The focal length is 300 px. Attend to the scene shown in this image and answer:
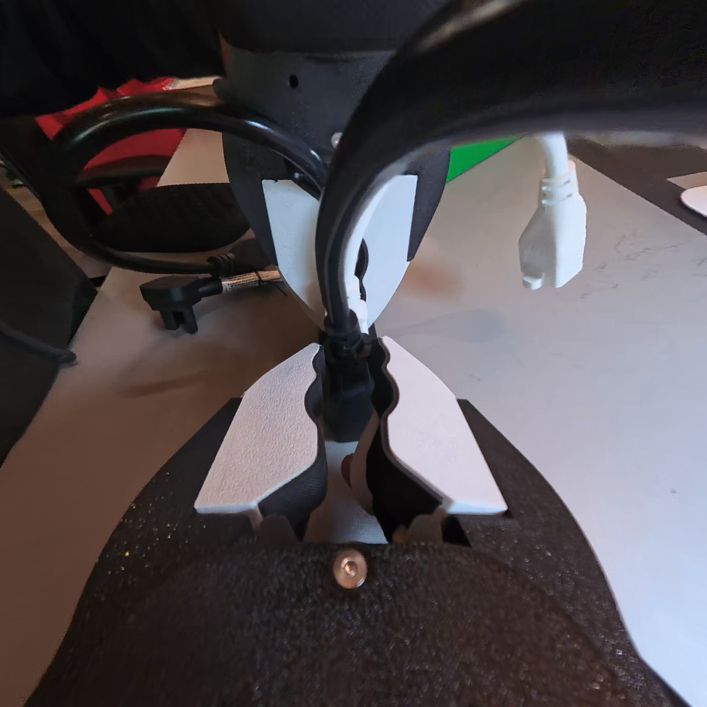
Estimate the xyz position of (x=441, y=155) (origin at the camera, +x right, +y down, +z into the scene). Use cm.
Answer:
(3.7, -8.3, 12.4)

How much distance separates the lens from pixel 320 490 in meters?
0.076

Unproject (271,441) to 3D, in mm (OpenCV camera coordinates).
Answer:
(-21, 23, 76)

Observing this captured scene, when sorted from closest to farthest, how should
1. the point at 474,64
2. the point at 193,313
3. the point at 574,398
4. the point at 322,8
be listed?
1. the point at 474,64
2. the point at 322,8
3. the point at 574,398
4. the point at 193,313

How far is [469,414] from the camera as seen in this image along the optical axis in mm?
85

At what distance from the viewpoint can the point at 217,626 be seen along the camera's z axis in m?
0.043

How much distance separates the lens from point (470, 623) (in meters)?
0.043

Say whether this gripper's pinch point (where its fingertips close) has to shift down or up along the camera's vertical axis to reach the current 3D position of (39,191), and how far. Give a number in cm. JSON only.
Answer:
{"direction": "up", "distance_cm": 4.5}

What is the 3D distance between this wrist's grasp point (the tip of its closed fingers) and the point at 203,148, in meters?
0.582

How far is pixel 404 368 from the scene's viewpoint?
10.4 cm

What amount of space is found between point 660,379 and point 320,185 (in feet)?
0.754

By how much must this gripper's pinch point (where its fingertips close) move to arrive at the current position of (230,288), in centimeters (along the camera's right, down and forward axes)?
(-9.9, -4.4, 9.7)

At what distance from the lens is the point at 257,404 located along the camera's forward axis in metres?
0.088

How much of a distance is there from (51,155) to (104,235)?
31.9 centimetres

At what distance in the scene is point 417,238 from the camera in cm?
14.8

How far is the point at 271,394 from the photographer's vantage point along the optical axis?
3.63 inches

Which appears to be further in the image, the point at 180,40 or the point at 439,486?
the point at 180,40

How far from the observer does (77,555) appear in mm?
154

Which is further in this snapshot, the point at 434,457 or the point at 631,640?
the point at 434,457

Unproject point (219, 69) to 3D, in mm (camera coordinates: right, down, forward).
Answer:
(-96, -204, 213)

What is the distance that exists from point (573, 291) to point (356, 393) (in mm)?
206

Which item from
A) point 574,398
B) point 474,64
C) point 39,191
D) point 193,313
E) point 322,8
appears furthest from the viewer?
point 193,313

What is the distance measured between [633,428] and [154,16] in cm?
38.5

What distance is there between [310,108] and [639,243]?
311 mm

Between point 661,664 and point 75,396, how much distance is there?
34.8 centimetres

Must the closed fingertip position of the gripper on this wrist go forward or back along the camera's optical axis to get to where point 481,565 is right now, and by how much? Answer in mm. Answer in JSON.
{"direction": "back", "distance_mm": 95}
